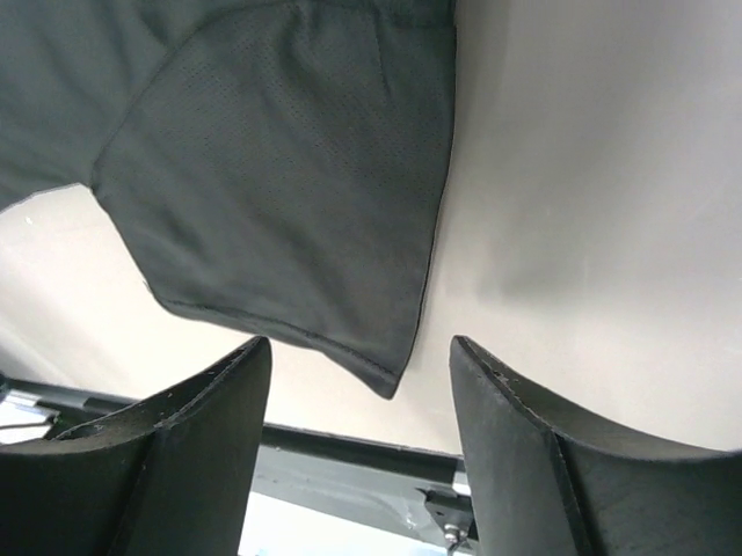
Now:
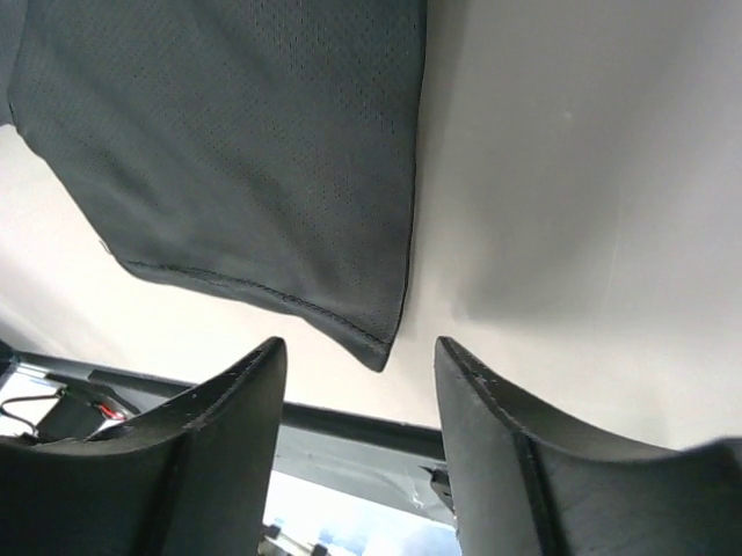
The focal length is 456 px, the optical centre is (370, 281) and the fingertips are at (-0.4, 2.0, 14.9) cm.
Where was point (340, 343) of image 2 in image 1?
[354, 374]
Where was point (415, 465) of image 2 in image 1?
[410, 486]
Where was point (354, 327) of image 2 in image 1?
[369, 361]
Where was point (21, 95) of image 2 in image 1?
[106, 168]
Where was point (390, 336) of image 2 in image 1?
[400, 369]
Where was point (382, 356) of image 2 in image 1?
[392, 385]
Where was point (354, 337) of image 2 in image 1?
[368, 369]
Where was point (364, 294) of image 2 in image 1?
[380, 333]
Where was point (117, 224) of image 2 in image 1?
[163, 268]
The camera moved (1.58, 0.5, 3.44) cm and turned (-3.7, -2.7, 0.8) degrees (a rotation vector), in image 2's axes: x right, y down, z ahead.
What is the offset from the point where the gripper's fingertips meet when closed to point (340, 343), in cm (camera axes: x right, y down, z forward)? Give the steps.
In image 1: (354, 374)
Lens distortion: small
Corrected for the turn = (354, 374) rotated by (3.7, 2.7, -0.8) degrees = (377, 344)
Parallax in x = 377 - 340 = 37 px
Pixels from centre = 377 - 370 = 7 px
Depth = (focal length × move right - pixels from centre × move ahead) / parallax = (456 × 1.58 - 7 × 3.44) / 37 = (720.48 - 24.08) / 37 = 696.4 / 37 = 18.8 cm
Right of the camera = (x - centre x) × depth / focal length = (340 - 370) × 18.8 / 456 = -1.2 cm
Down from the camera = (y - centre y) × depth / focal length = (343 - 281) × 18.8 / 456 = 2.6 cm
Offset = (right, down, depth) - fingertips = (-1.2, 2.6, 18.8) - (-0.4, 2.0, 14.9) = (-0.8, 0.6, 3.9) cm
If I closed now, would that point be between the fingertips? no
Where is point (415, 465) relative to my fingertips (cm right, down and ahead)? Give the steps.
In image 1: (410, 486)
Lens distortion: small
Corrected for the turn = (410, 486) rotated by (3.7, 2.7, -0.8) degrees = (433, 452)
Parallax in x = 433 - 415 = 18 px
Pixels from centre = 433 - 370 = 63 px
Depth = (focal length × move right - pixels from centre × move ahead) / parallax = (456 × 1.58 - 63 × 3.44) / 18 = (720.48 - 216.72) / 18 = 503.76 / 18 = 28.0 cm
Right of the camera = (x - centre x) × depth / focal length = (415 - 370) × 28.0 / 456 = 2.8 cm
Down from the camera = (y - centre y) × depth / focal length = (465 - 281) × 28.0 / 456 = 11.3 cm
Offset = (right, down, depth) - fingertips = (2.8, 11.3, 28.0) - (-0.4, 2.0, 14.9) = (3.2, 9.3, 13.1) cm
If I closed now, would that point be between the fingertips? no
